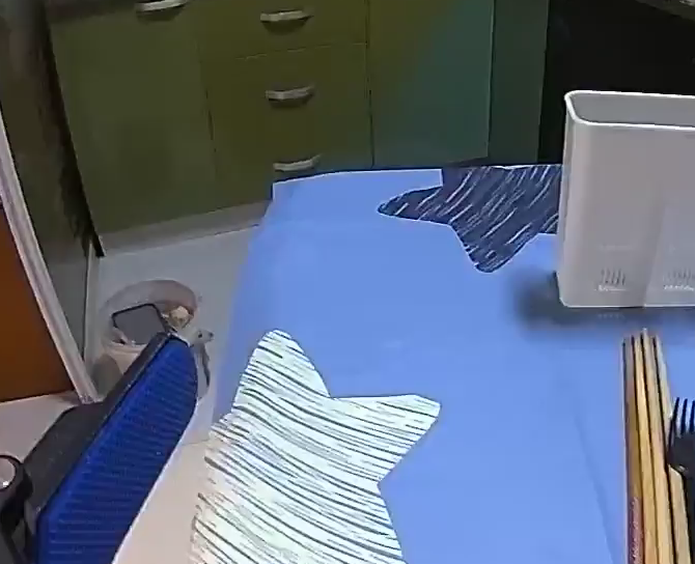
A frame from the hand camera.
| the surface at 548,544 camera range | 0.32 m. |
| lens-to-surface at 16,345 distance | 1.28 m. |
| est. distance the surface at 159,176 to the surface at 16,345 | 0.69 m. |
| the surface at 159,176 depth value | 1.77 m. |
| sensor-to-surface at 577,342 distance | 0.45 m. |
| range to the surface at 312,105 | 1.77 m. |
